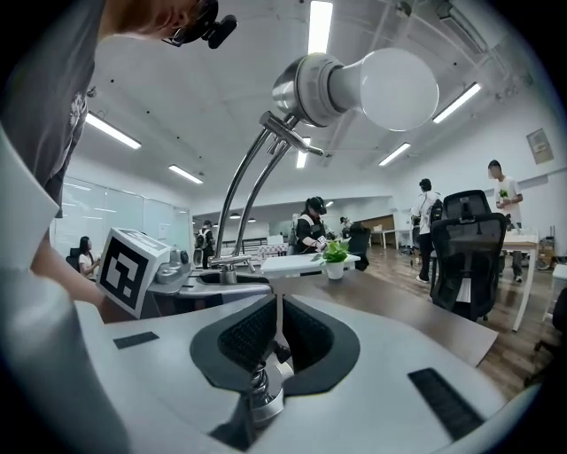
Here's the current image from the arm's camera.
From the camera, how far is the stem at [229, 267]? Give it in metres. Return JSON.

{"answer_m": 0.160}

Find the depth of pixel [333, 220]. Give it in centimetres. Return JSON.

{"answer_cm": 546.4}

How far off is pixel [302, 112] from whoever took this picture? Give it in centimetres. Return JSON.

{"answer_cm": 8.2}

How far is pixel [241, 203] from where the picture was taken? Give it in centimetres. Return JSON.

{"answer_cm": 451.6}

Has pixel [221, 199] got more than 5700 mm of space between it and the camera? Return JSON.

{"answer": false}

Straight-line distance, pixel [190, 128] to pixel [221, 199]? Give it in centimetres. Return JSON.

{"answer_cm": 255.1}

